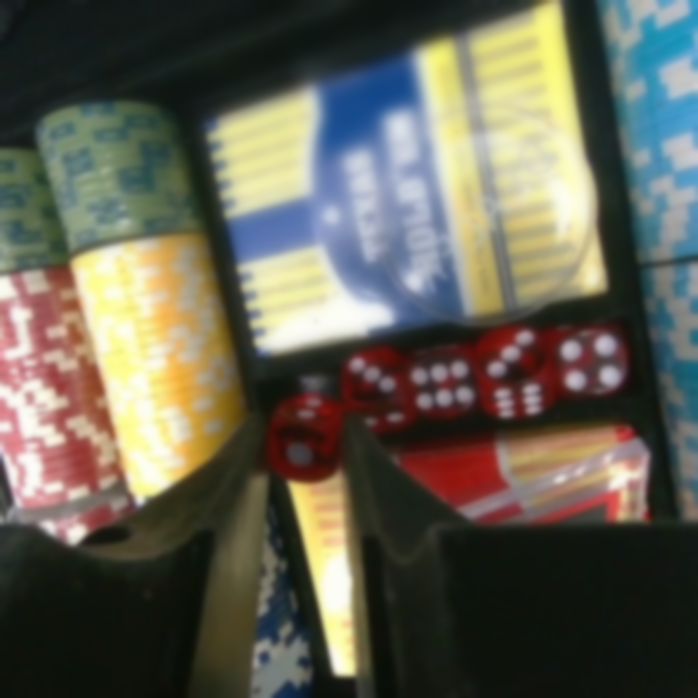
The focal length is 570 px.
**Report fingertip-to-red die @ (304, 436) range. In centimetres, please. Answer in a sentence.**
Right now, the red die @ (304, 436) is 0.7 cm from the gripper tips.

